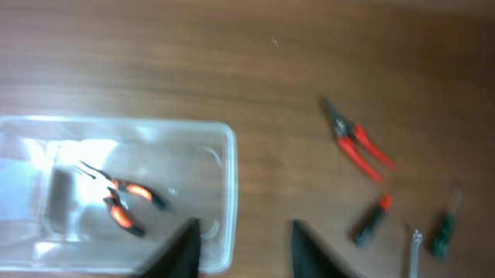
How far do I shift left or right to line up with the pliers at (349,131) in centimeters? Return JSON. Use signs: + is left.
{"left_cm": -17.9}

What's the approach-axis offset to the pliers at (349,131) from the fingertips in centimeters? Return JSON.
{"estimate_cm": 32.8}

